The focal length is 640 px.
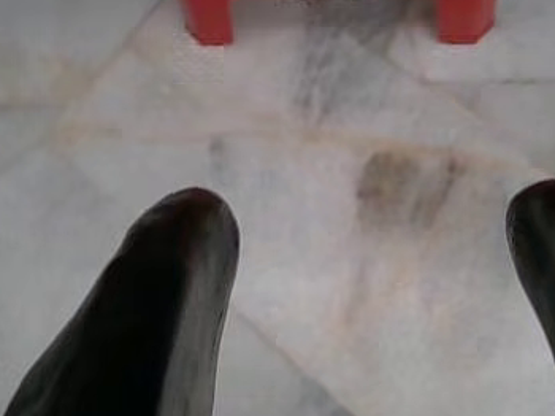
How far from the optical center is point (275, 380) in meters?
0.66

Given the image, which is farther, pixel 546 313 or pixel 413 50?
pixel 413 50

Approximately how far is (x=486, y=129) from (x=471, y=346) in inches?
8.89

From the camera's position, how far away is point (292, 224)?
68.6 centimetres

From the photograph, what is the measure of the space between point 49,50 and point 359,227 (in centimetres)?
43.7

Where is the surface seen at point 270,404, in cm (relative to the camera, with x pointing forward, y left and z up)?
(65.2, 0.7, -20.0)

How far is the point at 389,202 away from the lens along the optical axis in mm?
676

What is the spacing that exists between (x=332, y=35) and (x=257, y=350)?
0.35 metres

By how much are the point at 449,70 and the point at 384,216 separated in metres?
0.17

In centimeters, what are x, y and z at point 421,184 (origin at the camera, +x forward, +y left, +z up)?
(67.5, -15.1, 2.4)

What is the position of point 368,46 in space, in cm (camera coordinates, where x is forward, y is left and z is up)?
(71.0, -10.1, 17.8)

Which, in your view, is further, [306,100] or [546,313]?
[306,100]

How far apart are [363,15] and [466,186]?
0.22m

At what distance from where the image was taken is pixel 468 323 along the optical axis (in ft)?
2.10

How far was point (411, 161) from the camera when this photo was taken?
2.236 ft

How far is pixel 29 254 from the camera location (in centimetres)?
72.6

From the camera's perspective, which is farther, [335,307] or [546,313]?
[335,307]

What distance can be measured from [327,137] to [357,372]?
9.81 inches

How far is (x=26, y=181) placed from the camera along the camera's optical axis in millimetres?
746

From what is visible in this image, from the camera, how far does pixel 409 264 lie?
0.66m

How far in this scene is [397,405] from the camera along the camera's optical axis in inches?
24.88
